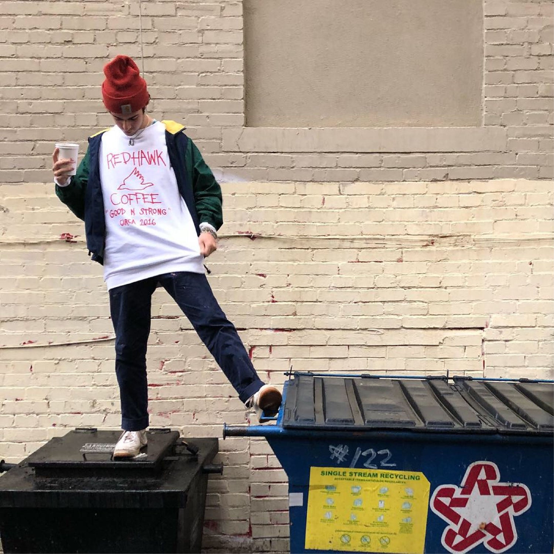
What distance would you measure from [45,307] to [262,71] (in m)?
2.09

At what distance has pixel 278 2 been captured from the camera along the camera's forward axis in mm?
4156

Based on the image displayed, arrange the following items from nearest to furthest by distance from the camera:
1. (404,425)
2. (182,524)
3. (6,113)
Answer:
(404,425)
(182,524)
(6,113)

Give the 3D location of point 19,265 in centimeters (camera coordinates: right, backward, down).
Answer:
(-164, -404, -7)

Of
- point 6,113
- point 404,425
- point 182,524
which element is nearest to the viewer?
point 404,425

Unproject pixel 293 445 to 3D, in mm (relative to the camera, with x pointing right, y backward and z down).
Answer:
(64, -2500, 667)

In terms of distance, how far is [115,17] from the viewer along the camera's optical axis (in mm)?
4023

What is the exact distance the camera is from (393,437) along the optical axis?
2.45 m

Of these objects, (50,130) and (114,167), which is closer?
(114,167)

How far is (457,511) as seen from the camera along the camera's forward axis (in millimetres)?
2498

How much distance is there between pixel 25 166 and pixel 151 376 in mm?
1571

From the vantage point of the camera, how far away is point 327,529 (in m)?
2.54

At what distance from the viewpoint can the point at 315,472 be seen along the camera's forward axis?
2.51 metres

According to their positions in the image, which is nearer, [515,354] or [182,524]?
[182,524]

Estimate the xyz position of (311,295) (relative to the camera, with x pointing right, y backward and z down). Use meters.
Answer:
(0.22, -4.09, 0.12)

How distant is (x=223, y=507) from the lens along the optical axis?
13.3 feet

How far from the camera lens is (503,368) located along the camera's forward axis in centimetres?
409

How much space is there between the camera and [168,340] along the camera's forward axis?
13.3ft

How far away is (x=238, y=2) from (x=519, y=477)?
322 cm

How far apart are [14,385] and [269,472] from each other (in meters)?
1.72

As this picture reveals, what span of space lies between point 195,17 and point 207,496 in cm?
307

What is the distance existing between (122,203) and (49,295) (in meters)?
1.27

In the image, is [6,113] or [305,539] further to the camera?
[6,113]
